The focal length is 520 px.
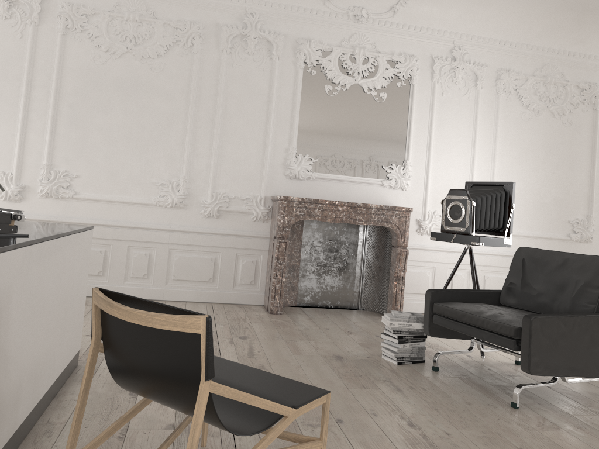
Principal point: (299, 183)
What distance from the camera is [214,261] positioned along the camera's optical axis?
5750mm

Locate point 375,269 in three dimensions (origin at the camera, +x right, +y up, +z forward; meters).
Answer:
(0.89, -1.01, 6.05)

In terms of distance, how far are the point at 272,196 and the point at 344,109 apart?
1357 mm

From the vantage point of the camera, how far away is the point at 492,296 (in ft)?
13.7

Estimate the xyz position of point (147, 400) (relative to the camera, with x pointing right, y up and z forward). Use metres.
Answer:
(-0.59, -0.85, 2.01)

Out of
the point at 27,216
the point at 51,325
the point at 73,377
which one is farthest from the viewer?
the point at 27,216

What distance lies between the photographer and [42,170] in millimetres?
5427

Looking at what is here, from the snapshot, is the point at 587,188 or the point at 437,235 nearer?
the point at 437,235

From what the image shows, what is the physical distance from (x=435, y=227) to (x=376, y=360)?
2.63 m

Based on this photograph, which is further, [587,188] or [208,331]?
[587,188]

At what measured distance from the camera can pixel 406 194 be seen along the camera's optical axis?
6.23 metres

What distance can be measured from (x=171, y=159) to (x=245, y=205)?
96 cm

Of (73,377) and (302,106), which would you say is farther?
(302,106)

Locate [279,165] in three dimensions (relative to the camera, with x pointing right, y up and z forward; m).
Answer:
(-0.23, 0.20, 5.93)

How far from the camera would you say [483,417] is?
2984 millimetres

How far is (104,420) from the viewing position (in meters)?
2.51

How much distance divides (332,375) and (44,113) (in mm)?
4050

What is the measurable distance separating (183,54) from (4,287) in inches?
171

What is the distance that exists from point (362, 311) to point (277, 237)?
145 centimetres

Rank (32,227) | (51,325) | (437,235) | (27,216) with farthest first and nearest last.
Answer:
(27,216) > (437,235) > (32,227) > (51,325)

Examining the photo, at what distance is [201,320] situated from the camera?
1.49 m

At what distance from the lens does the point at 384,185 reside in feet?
20.1

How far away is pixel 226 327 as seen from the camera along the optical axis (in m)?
4.66
